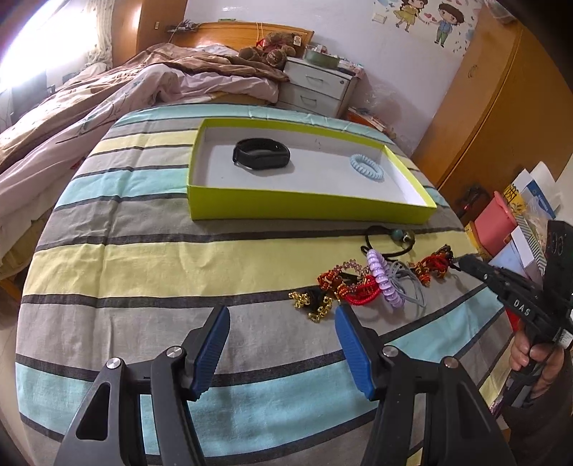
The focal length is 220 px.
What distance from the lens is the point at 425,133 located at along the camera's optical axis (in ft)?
4.017

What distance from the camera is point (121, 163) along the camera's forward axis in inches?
7.43

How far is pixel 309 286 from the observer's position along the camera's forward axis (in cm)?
16.1

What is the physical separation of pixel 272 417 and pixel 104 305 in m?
0.129

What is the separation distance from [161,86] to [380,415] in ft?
2.851

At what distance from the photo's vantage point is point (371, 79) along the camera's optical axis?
1109mm

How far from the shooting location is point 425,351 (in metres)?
0.144

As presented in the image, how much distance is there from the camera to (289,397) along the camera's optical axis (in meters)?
0.110

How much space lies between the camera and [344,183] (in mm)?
250

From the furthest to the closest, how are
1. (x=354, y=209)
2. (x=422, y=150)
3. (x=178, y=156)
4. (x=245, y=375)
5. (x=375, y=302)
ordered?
1. (x=422, y=150)
2. (x=178, y=156)
3. (x=354, y=209)
4. (x=375, y=302)
5. (x=245, y=375)

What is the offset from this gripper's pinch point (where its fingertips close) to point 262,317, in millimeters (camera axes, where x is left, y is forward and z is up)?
(14, 7, -8)

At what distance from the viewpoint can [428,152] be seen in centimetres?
103.1

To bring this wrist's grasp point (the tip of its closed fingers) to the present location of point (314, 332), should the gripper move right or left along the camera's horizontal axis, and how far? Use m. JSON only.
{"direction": "right", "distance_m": 0.021}

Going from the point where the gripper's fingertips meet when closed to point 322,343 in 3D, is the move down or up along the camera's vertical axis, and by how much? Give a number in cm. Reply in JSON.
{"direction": "down", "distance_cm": 2.7}

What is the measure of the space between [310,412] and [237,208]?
0.503ft

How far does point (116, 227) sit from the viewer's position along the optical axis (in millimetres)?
142

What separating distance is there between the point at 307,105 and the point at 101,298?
136.0 cm

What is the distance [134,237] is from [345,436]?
20.5cm

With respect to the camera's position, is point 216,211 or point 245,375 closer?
point 245,375

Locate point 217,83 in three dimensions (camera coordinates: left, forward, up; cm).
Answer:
(28.8, 71.4, 72.0)

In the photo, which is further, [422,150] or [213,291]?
[422,150]

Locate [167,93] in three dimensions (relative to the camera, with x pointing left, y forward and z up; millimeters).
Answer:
(417, 550, 563)

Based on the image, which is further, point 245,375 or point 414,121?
point 414,121

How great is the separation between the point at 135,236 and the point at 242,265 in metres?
0.090

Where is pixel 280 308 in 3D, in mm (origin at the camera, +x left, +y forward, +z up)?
(3, 145, -39)

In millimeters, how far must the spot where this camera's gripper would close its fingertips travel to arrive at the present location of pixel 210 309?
47

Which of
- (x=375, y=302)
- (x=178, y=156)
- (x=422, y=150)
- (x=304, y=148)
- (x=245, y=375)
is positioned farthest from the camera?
(x=422, y=150)
